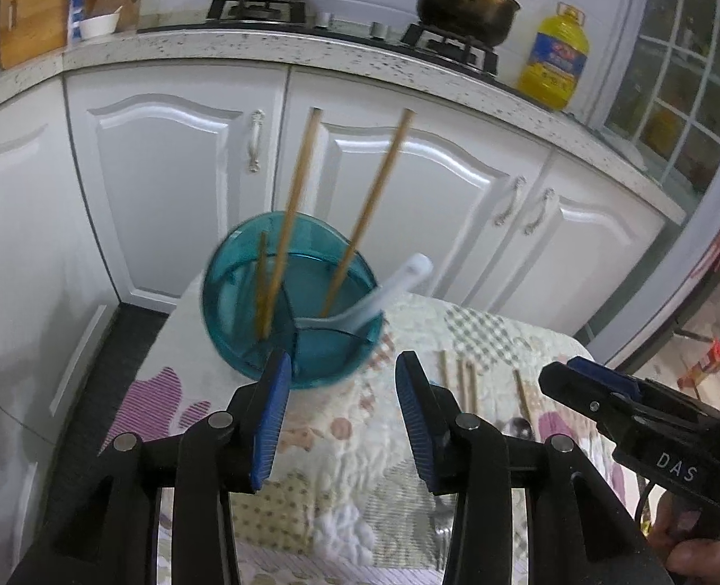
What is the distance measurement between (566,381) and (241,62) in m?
0.501

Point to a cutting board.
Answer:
[44,6]

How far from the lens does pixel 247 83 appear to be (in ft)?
1.244

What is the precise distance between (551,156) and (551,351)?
0.320m

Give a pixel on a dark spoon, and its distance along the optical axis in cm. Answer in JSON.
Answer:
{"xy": [521, 426], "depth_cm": 28.9}

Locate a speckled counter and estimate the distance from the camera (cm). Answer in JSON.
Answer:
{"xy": [292, 47], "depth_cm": 32.8}

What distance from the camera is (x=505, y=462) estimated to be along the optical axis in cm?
6.2

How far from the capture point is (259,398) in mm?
90

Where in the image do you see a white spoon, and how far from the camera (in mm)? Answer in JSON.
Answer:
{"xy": [389, 291], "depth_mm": 204}

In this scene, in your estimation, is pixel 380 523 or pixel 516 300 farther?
pixel 516 300

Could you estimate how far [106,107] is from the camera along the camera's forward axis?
36.7 centimetres

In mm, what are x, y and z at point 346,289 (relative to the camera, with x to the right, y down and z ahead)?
(-10, -3, 241)

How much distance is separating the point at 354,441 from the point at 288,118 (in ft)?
1.417

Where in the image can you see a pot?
(462, 0)

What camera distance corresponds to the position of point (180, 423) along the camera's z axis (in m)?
0.233

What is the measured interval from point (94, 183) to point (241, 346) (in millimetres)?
594

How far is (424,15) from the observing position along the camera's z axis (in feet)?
1.612

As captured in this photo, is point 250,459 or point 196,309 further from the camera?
point 196,309

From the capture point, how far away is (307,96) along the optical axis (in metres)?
0.403

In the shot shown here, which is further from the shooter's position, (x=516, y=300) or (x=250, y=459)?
(x=516, y=300)

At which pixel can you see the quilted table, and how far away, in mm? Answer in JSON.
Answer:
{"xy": [346, 466], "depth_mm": 247}

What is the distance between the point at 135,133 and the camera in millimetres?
416

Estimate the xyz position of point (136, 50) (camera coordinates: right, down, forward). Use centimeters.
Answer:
(-32.4, -35.6, 29.3)
